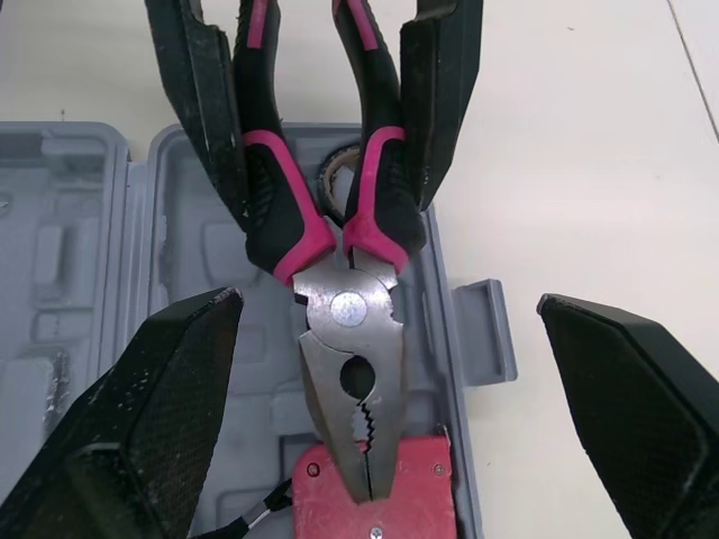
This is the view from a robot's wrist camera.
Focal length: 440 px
The range from the camera to the surface at (624, 487) is 7 cm.
Going straight from the surface at (408, 124) to the tape roll located at (334, 185) covers 8 cm.
In camera coordinates, the tape roll located at (334, 185) has a depth of 19 cm.
By my estimate, the surface at (80, 213) is 18 cm from the camera.
A string stretched from the surface at (80, 213) to the surface at (624, 487) would measure 20 cm.
The actual distance between the surface at (638, 391) and the surface at (205, 381) is close to 7 cm.
Between the surface at (91, 140) and the surface at (205, 381), the one closer to the camera is the surface at (205, 381).
